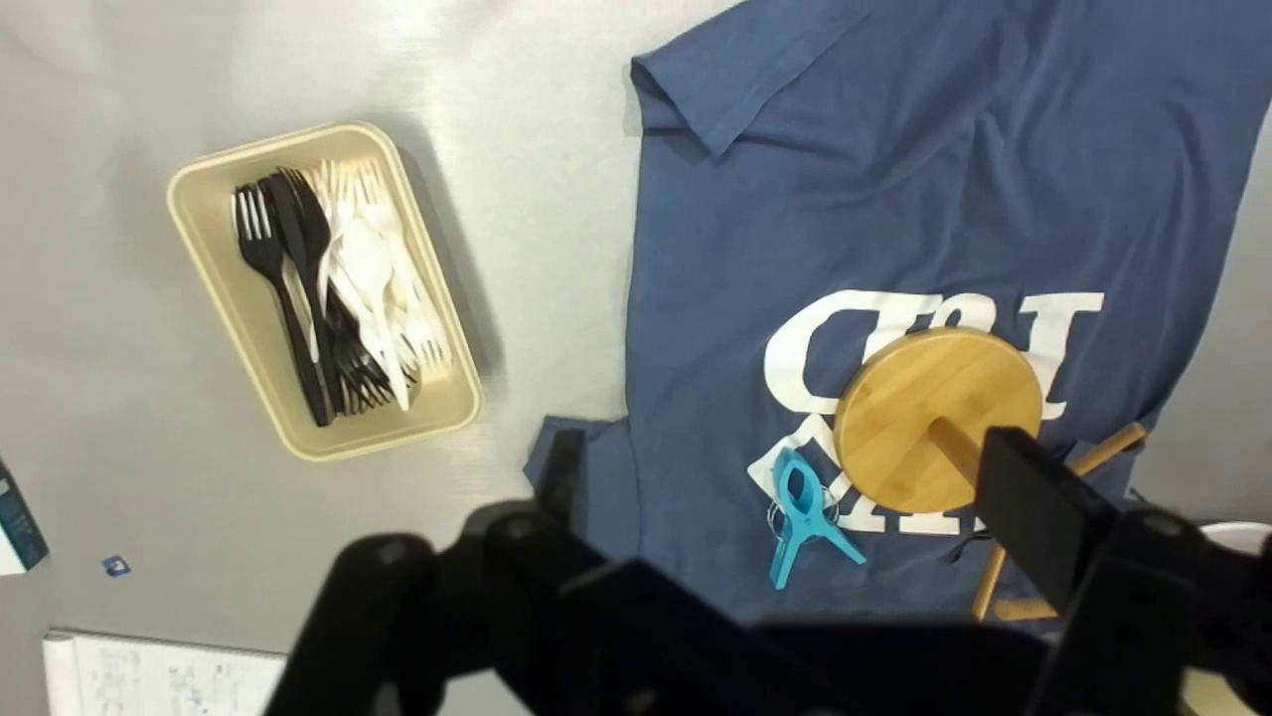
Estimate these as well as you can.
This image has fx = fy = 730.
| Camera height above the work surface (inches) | 20.9 |
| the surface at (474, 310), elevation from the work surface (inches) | 0.0 |
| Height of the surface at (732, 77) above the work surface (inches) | 1.1 |
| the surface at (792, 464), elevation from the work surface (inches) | 0.9 |
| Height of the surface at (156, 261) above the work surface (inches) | 0.0 |
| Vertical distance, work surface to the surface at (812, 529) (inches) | 0.9 |
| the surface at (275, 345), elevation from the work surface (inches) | 0.9 |
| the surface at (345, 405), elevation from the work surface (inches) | 0.9 |
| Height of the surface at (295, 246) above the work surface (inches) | 0.7 |
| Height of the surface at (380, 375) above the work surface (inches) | 0.9 |
